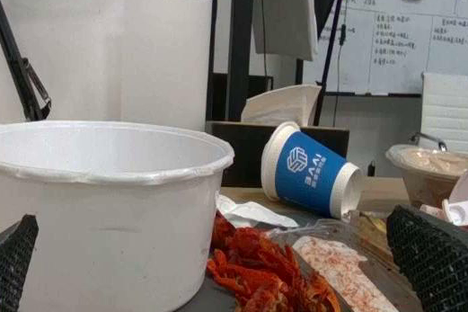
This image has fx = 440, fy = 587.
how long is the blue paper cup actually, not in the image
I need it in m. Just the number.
0.138
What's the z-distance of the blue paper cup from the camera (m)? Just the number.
0.597
